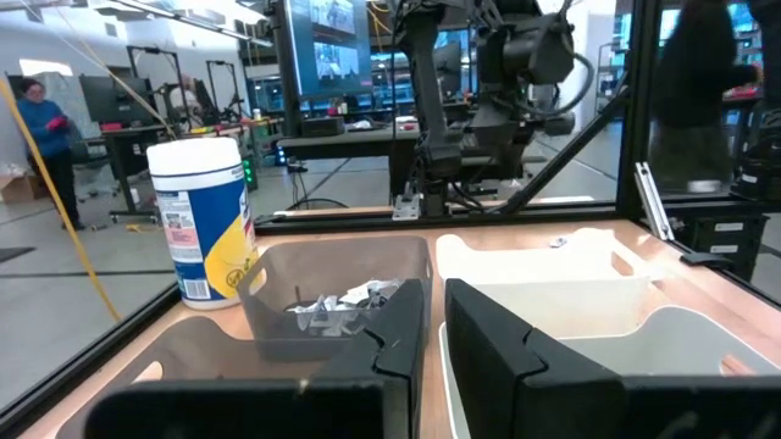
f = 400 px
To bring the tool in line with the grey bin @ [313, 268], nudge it left.
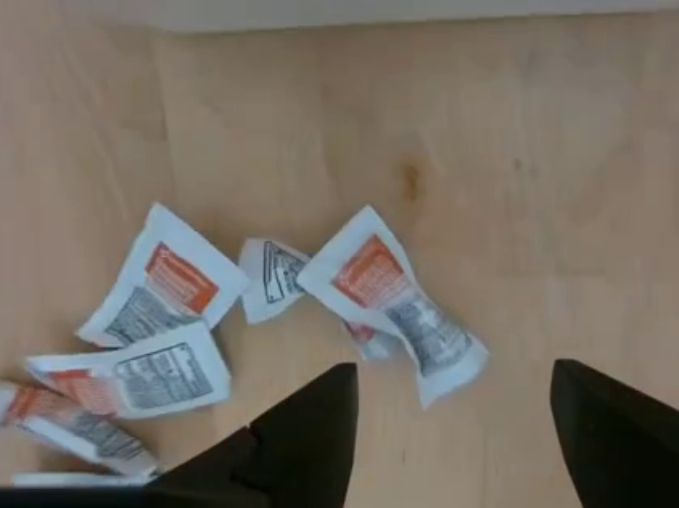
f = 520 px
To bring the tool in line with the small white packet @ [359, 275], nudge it left.
